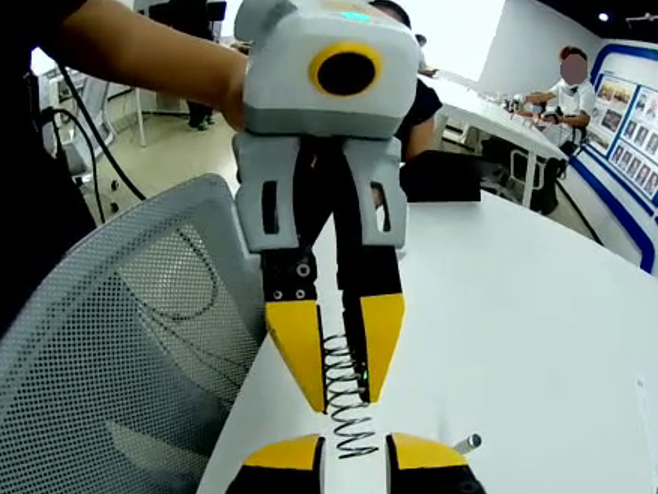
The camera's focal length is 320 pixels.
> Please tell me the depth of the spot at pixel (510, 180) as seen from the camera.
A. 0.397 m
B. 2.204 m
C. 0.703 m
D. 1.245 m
B
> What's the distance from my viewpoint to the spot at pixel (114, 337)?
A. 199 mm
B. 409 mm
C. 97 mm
A
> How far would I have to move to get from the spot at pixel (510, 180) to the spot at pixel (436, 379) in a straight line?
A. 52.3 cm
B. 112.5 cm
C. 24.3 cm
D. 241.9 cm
D
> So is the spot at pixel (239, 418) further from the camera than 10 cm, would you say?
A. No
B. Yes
B
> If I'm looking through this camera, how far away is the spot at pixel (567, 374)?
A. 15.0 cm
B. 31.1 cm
B
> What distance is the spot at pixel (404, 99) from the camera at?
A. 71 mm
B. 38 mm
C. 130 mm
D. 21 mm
C
